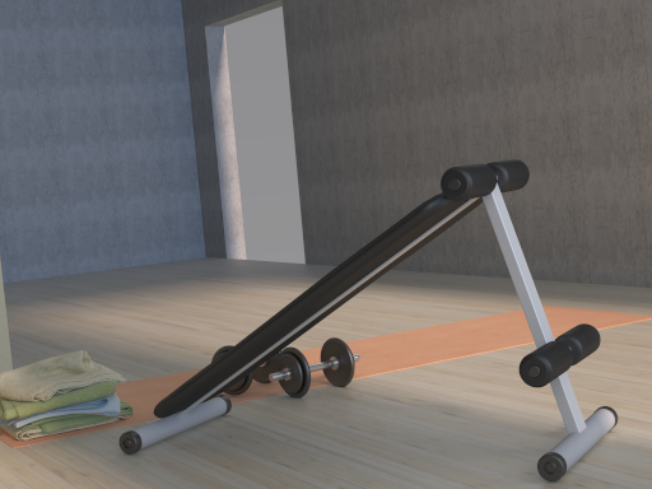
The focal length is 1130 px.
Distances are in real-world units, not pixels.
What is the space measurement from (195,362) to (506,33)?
2.93 metres

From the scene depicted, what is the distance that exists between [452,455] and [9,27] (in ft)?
25.0

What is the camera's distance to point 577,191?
6145 mm

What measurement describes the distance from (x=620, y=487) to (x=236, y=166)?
308 inches

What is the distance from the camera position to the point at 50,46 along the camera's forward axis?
9.71m

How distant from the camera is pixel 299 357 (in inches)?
149

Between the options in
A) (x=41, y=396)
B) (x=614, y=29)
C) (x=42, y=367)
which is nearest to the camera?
(x=41, y=396)

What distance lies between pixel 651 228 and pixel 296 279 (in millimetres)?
2750

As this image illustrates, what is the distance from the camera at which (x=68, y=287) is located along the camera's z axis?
341 inches

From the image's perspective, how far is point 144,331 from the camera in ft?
19.0

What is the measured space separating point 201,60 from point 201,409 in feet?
22.8

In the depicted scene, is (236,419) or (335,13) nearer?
(236,419)

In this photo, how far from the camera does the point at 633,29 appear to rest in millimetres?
5675

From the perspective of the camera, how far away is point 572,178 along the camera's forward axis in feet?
20.2

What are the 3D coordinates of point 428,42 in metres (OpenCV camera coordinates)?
(0.65, -1.28, 7.16)

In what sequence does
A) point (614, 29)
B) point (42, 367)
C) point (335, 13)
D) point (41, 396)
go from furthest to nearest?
point (335, 13)
point (614, 29)
point (42, 367)
point (41, 396)

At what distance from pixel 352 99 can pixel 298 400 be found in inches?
177

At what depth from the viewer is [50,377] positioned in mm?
3702

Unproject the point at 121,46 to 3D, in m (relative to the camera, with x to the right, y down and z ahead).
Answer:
(-1.82, -1.76, 10.04)

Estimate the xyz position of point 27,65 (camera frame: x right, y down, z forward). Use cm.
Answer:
(-254, -152, 962)

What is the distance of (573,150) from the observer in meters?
6.14

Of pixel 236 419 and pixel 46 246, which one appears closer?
pixel 236 419

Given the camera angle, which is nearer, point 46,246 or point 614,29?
point 614,29
